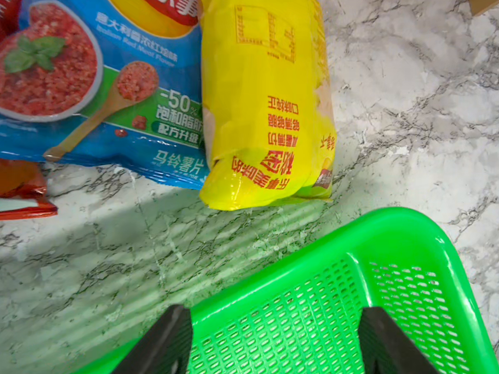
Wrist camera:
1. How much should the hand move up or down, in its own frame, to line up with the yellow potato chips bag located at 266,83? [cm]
5 centimeters up.
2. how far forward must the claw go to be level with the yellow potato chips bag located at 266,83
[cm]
12 centimeters.
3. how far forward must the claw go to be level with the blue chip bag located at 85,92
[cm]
11 centimeters.
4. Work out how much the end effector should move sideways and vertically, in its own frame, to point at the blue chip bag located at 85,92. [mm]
115 millimeters to the left; 47 millimeters up.
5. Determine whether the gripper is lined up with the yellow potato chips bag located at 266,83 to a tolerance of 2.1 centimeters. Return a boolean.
False
